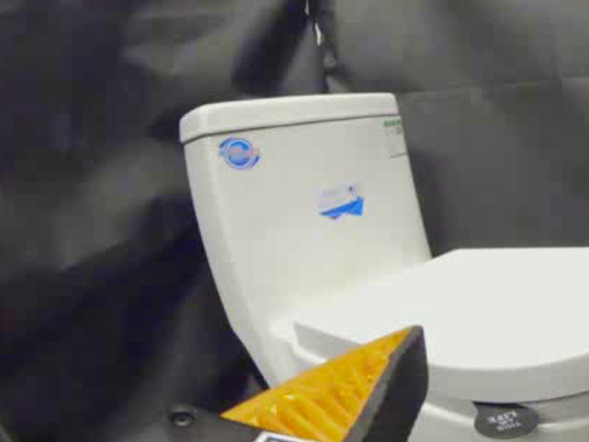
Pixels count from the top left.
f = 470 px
depth from camera for point (156, 107)
Roughly is fine.
Answer: 63 cm
point (578, 129) further than 120 cm from cam
Answer: No
At what distance from the camera does point (511, 173) appear? Roughly is fine.
Answer: 71 cm
For this image, determine the depth of point (434, 133). Roughly is fine.
Answer: 79 cm
How far is point (578, 129) located from point (495, 70)? Roughly is fine.
Answer: 18 cm
